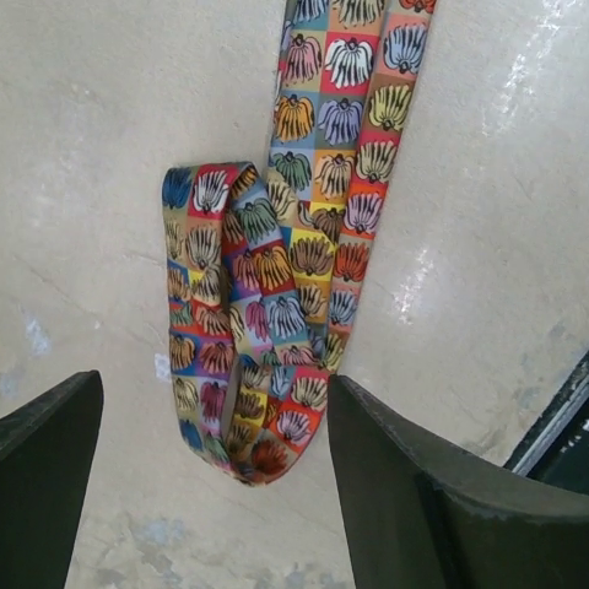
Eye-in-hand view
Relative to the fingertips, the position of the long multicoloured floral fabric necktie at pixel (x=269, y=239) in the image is higher.
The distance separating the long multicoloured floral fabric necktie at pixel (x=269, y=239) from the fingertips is 9.6 cm.
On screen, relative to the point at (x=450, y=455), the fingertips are higher.
